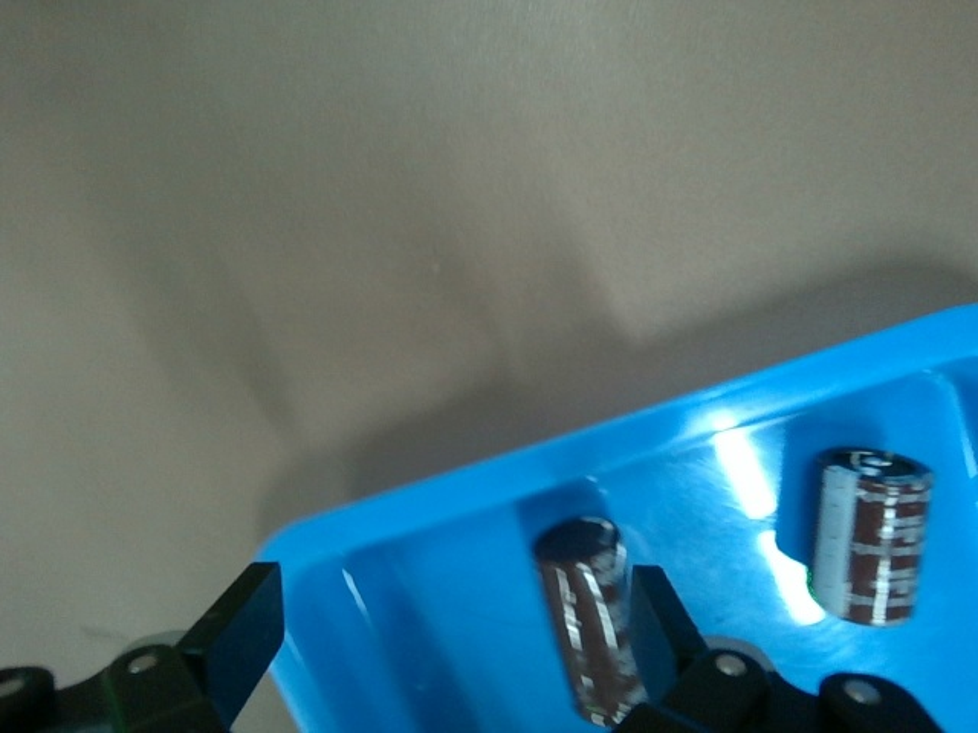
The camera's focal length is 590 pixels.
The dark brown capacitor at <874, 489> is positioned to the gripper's right.
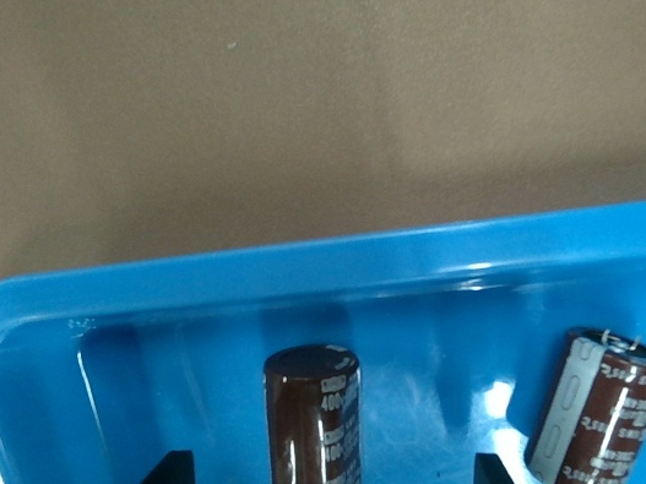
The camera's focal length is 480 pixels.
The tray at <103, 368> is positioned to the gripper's left.
